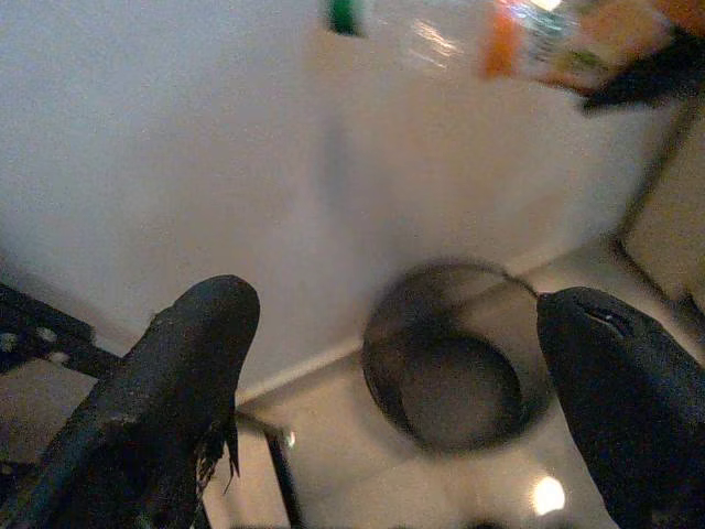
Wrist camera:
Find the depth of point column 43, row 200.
Approx. 32.4 cm
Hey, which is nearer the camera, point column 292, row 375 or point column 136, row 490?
Point column 136, row 490
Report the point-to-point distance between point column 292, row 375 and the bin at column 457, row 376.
Approx. 29.6 cm
